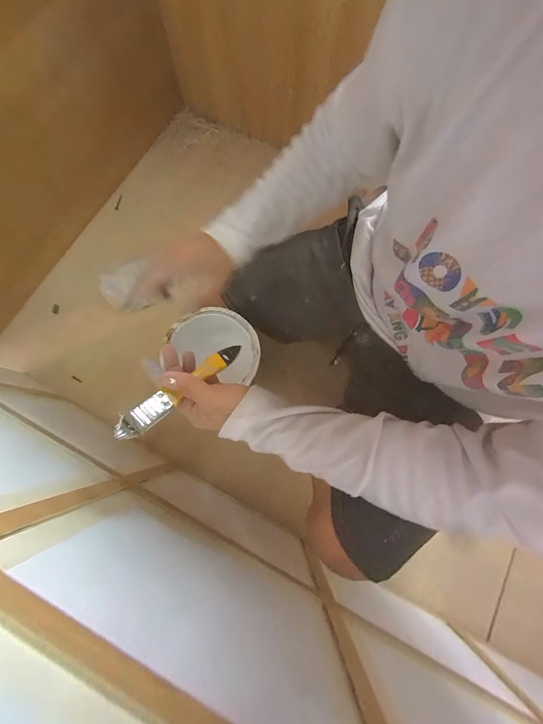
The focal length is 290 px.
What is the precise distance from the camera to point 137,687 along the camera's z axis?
0.15 meters

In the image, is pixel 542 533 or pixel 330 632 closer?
pixel 542 533

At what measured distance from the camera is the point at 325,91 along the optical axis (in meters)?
0.74

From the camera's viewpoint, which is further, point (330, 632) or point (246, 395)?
point (330, 632)

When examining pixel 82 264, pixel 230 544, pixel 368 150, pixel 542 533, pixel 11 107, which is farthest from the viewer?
pixel 82 264

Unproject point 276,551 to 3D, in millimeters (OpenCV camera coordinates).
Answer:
(10, 344, 520)

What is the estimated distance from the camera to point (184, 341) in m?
0.57

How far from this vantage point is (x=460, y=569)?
22.27 inches

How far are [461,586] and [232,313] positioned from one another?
0.68m

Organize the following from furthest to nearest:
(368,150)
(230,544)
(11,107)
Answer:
(11,107), (230,544), (368,150)

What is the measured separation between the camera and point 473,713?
29.5 cm

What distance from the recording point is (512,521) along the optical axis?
0.755ft

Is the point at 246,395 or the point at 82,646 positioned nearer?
the point at 82,646

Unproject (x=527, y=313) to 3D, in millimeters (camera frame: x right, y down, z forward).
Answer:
(184, -35, 206)

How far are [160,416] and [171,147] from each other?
2.723 feet

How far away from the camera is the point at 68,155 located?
0.65 m

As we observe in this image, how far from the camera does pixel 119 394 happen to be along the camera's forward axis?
69.8 centimetres

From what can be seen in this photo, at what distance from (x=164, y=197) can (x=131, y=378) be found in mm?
497

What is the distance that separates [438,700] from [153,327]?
75.5 cm

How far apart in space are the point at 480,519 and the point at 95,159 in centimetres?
98.0

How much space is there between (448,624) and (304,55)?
3.956 ft

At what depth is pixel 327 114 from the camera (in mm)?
325

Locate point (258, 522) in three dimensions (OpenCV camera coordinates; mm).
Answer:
(-26, 320, 571)
